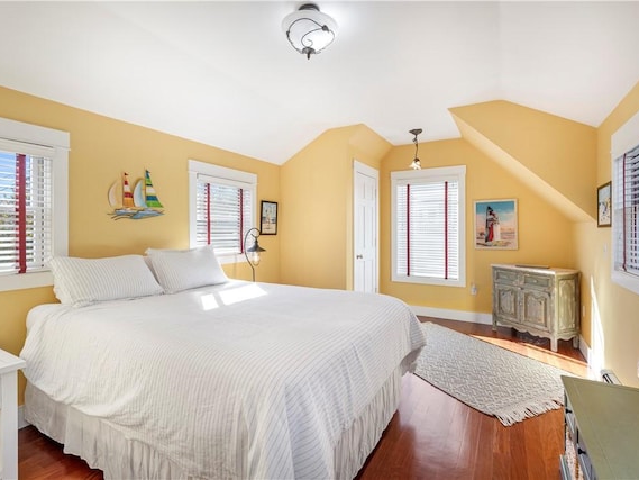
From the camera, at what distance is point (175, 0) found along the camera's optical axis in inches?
79.4

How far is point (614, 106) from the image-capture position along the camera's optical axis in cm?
268

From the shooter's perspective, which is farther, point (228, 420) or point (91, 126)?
point (91, 126)

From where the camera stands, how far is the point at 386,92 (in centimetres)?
327

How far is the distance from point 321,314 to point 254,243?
7.56 ft

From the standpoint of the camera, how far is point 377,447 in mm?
2075

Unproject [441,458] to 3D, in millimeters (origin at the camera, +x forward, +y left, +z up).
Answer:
(1992, -707, -1261)

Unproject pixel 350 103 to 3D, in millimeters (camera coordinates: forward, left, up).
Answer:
(3557, -324, 1411)

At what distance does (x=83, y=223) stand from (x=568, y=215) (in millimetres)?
4849

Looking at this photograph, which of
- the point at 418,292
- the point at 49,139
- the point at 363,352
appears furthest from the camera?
the point at 418,292

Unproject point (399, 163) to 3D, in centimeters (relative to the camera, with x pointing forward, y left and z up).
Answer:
(519, -120, 115)

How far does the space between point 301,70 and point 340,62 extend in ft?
1.17

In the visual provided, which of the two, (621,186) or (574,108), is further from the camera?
(574,108)

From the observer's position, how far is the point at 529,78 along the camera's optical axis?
279 centimetres

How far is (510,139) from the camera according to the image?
3.52 metres

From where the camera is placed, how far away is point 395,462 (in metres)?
1.95

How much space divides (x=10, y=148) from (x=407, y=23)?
9.00 feet

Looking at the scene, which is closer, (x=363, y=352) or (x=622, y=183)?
(x=363, y=352)

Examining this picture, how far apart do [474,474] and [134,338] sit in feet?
6.26

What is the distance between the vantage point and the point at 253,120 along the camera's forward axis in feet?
12.3

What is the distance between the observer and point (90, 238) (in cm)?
269

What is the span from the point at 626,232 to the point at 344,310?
6.95ft

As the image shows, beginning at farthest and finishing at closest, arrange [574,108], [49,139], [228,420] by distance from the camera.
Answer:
[574,108] > [49,139] > [228,420]
